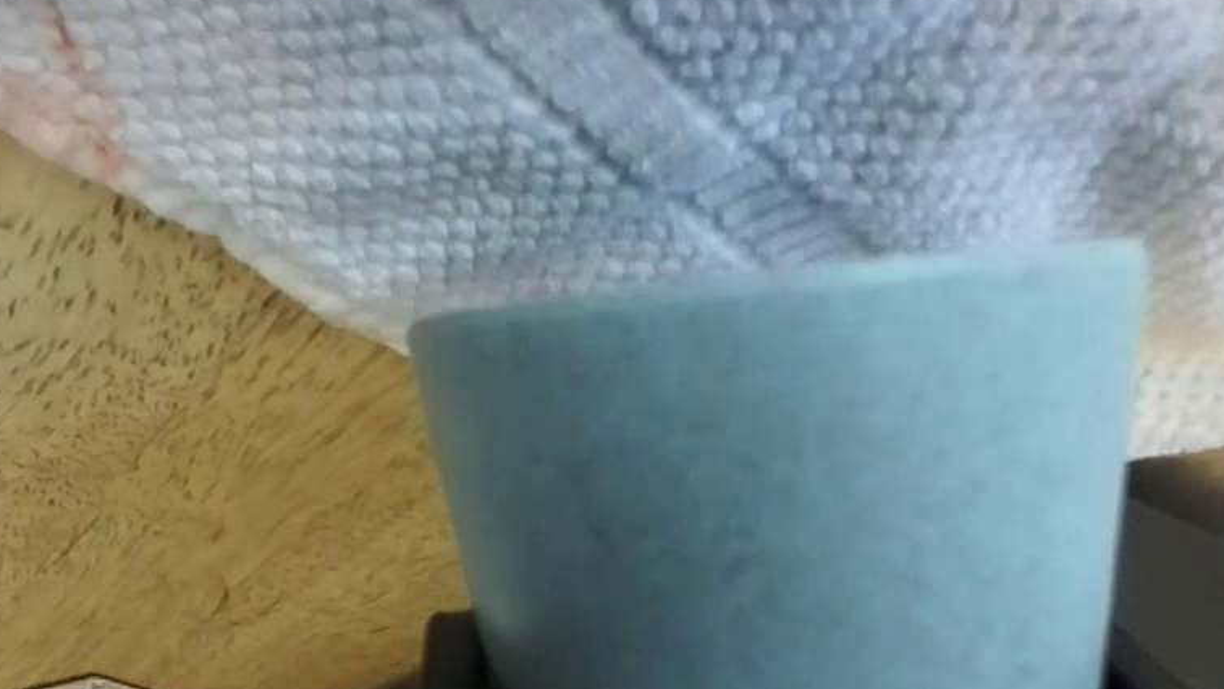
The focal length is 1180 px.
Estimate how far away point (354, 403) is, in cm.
25.4
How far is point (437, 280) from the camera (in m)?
0.21
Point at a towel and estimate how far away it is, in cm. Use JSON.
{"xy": [642, 104], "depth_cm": 17.1}
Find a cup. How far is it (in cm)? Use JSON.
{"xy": [804, 555], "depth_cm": 11.6}
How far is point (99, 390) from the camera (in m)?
0.24
